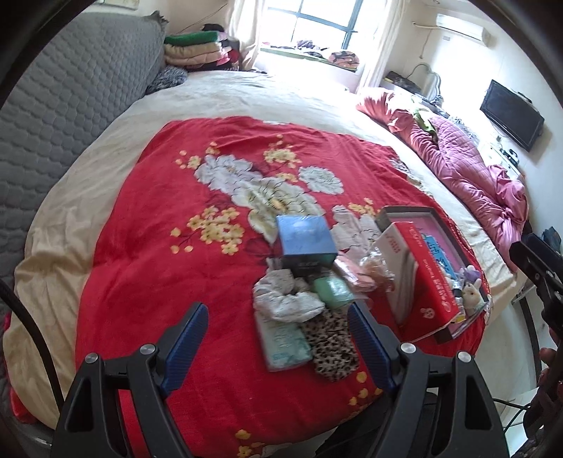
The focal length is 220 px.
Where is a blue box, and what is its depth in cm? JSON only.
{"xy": [303, 247], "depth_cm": 27.8}
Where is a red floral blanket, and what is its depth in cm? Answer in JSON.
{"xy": [188, 228], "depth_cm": 32.2}
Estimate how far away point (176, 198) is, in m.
0.355
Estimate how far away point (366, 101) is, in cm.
96.5
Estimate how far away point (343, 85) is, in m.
1.733
